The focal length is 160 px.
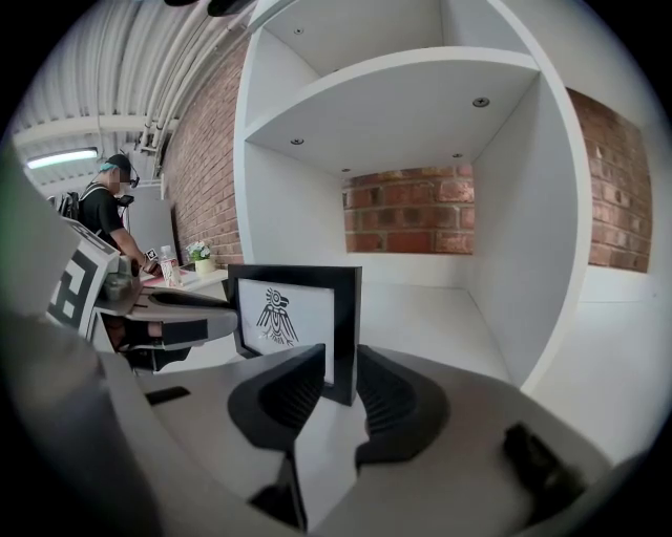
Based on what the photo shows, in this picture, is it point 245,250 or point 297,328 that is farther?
point 245,250

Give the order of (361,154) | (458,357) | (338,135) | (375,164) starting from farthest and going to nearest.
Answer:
1. (375,164)
2. (361,154)
3. (338,135)
4. (458,357)

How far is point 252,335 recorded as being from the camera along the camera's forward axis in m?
0.15

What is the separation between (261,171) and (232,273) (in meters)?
0.12

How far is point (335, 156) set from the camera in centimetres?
20.3

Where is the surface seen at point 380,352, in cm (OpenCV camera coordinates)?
(2.6, 5.4, 9.0)

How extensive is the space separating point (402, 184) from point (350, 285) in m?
0.35

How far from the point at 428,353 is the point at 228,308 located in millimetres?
220

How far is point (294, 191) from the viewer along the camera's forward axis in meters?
0.20

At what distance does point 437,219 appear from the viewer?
32.7 centimetres

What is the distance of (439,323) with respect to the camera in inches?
7.09

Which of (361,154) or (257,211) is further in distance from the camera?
(361,154)

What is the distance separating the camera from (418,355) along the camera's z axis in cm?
13.9

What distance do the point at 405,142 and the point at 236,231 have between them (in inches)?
31.57

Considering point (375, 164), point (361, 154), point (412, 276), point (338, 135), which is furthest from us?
point (412, 276)

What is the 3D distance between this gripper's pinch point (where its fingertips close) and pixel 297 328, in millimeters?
33

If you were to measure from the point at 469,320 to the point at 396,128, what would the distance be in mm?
252

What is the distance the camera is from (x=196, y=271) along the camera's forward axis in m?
0.72

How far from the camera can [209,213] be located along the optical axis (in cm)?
82.3

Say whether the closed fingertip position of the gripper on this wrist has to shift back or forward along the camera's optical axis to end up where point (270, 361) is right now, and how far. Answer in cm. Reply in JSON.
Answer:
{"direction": "back", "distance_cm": 3.1}

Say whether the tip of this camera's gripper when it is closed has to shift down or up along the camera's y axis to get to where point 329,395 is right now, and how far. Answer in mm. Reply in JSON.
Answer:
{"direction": "down", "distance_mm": 57}

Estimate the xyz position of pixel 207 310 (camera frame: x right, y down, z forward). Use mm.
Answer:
(-124, 41, 121)

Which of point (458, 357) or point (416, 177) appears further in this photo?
point (416, 177)

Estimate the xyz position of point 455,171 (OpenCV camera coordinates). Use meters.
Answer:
(0.264, -0.218, 0.279)

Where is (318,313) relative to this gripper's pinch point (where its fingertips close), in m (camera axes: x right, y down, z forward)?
(-0.008, -0.019, 0.006)

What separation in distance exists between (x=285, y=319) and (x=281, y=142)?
189 millimetres

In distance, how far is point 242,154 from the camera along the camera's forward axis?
0.13m
